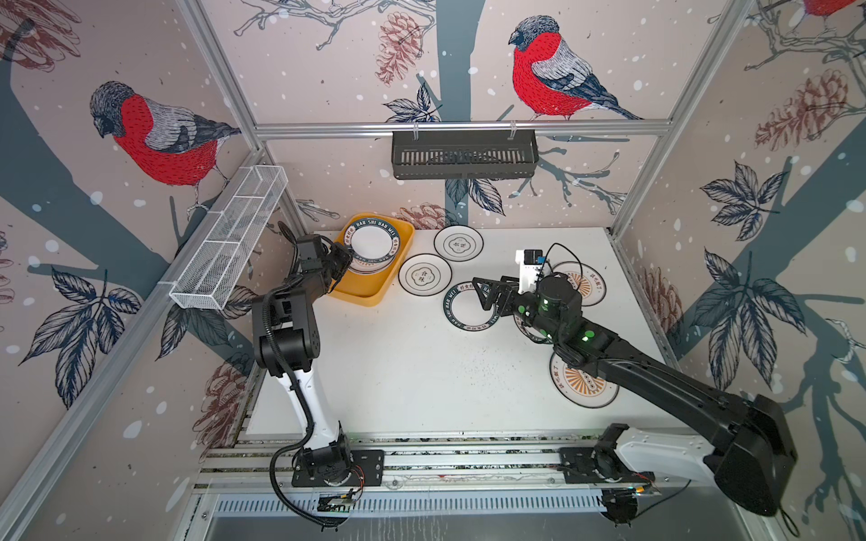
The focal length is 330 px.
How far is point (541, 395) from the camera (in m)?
0.849
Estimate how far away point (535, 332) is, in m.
0.639
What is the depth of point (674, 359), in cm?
96.0
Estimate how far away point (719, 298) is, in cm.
78.8
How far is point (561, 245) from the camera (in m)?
0.561
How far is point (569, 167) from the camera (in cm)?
107.2
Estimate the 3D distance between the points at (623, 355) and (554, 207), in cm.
76.9
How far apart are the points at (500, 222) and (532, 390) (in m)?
0.620
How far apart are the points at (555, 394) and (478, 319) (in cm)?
28.6
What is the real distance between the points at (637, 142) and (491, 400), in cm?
86.4
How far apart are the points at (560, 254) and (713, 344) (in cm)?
49.2
